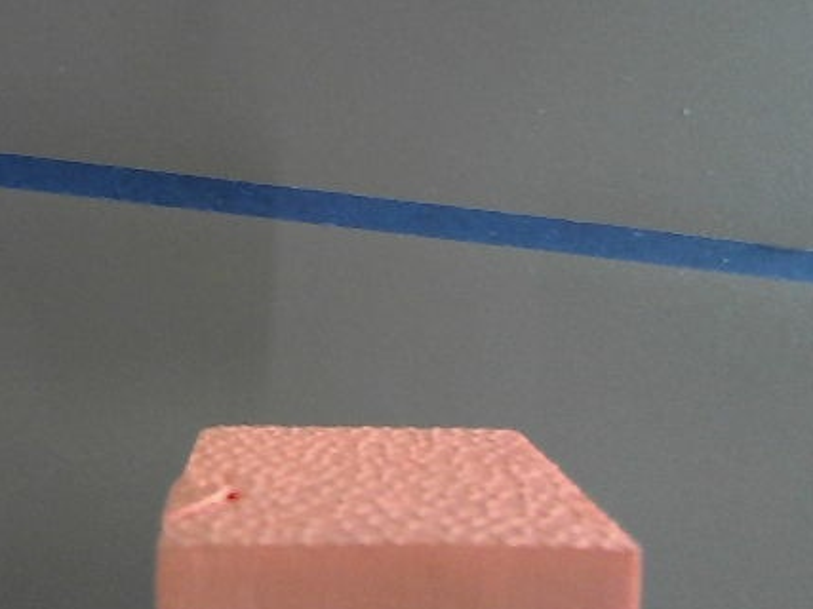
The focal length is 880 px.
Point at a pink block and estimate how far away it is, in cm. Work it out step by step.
Pixel: (322, 545)
Edge pixels: (158, 547), (638, 547)
Size in the image = 638 - 158 = 480 px
Real size: about 5.0 cm
Distance = focal length * real size / size in the image = 880 * 5.0 / 480 = 9.2 cm
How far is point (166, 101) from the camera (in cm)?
23.8
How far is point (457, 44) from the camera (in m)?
0.24
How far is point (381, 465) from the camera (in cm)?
11.2
